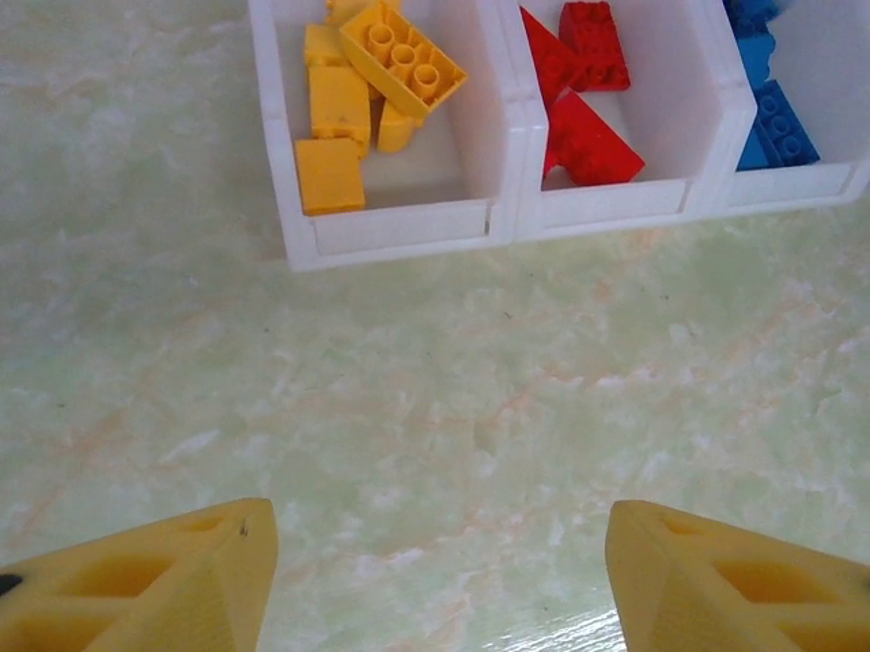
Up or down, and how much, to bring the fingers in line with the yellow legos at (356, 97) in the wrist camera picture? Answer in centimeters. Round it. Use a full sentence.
Relative to where the jaws point in the wrist view, the yellow legos at (356, 97) is 4 centimetres up.
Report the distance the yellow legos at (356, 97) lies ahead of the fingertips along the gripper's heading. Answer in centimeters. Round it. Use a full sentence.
In the pointing direction, the distance still to close between the jaws and the yellow legos at (356, 97) is 25 centimetres.
